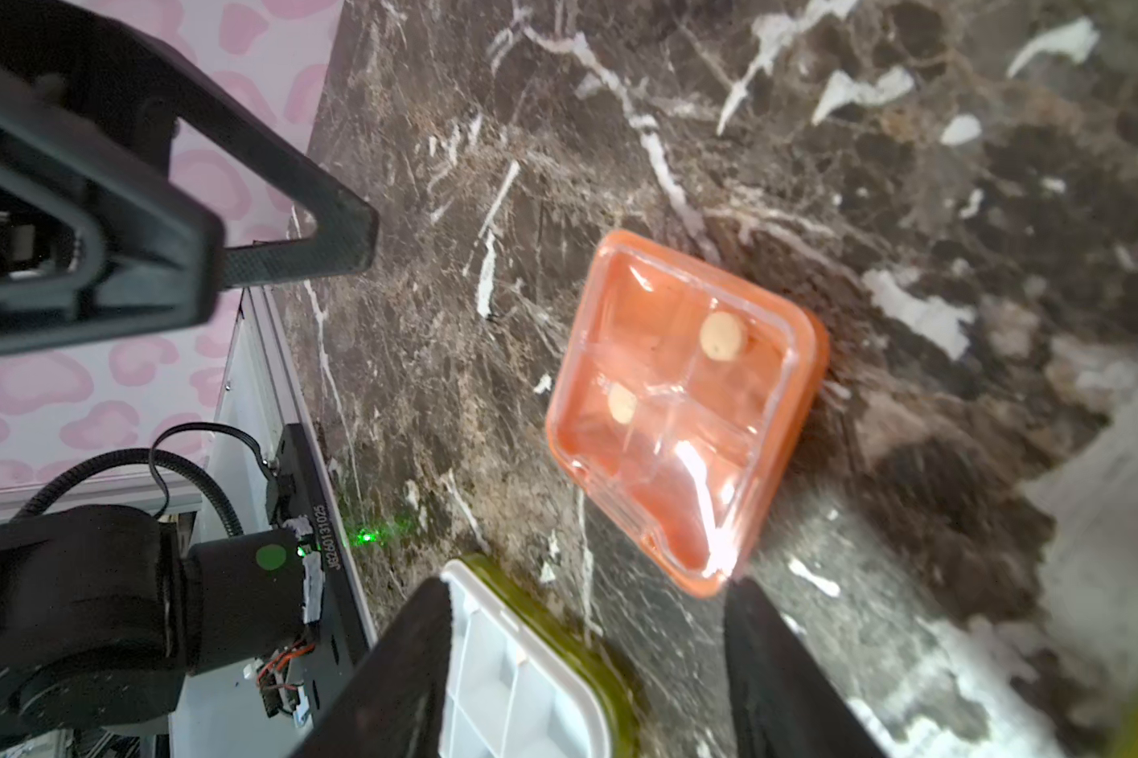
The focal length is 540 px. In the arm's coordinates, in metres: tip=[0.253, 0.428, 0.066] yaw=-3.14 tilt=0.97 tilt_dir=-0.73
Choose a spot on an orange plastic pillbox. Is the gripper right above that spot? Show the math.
Orange plastic pillbox: pixel (696, 359)
Spot straight below the gripper: (720, 553)
Offset right in the picture: about -0.007 m
Offset up in the picture: about 0.041 m
Picture right, in the arm's axes = (cos(yaw), sin(yaw)) = (cos(-3.14), sin(-3.14)) = (-1.000, -0.002)
Picture up, in the arm's axes = (-sin(yaw), cos(yaw)) = (0.002, -1.000)
Move = offset right * picture right + offset up * picture up = -0.007 * (-1.000, -0.002) + 0.041 * (0.002, -1.000) = (0.007, -0.041) m
Target = tip + move = (0.253, 0.428) + (0.007, -0.041) = (0.260, 0.387) m
Length of the move = sqrt(0.007^2 + (-0.041)^2) = 0.042 m
Lined up (within 0.02 m)? 0.042 >= 0.02, so no
